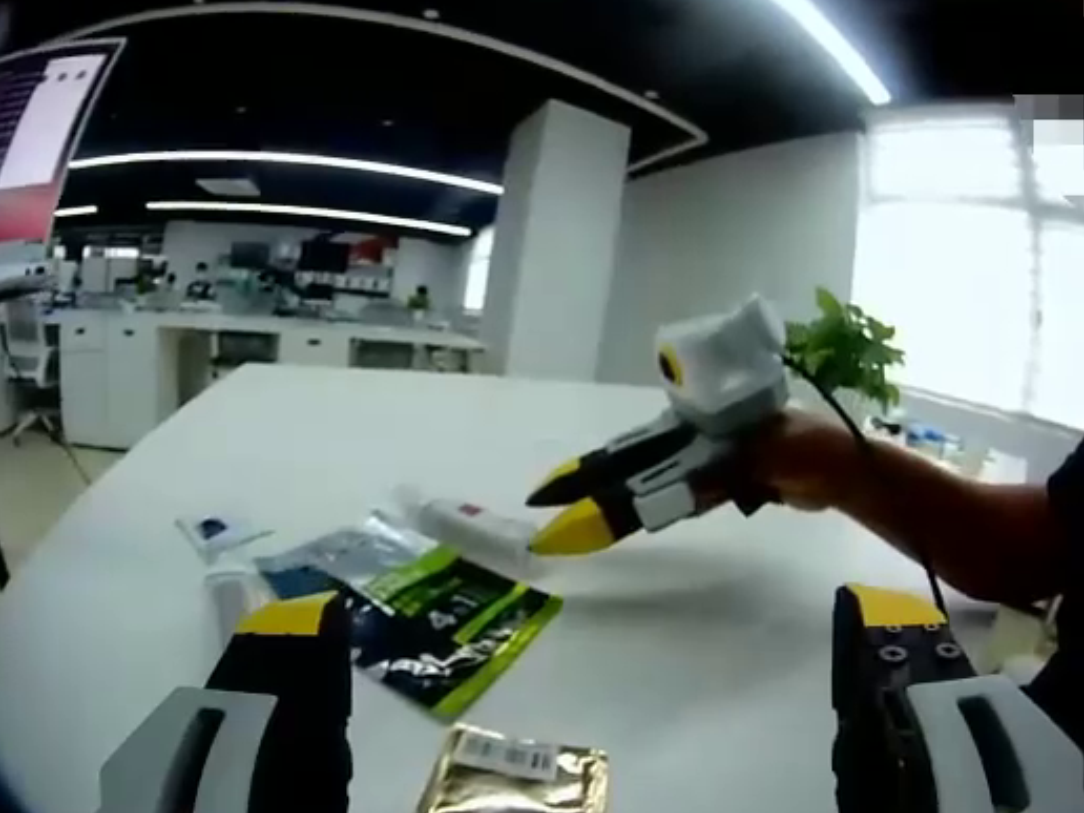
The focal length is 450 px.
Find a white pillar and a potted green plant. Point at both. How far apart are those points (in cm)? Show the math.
White pillar: pixel (555, 232), depth ~ 293.4 cm
Potted green plant: pixel (841, 347), depth ~ 98.4 cm
Offset in the image plane ~ 130.8 cm
Depth offset = 293.4 - 98.4 = 195.0 cm
Distance = sqrt(offset in the image plane**2 + depth offset**2) = sqrt(130.8**2 + 195.0**2) = 234.8 cm
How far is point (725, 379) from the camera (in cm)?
25.0
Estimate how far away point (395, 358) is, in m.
3.198
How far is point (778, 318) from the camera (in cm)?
24.7
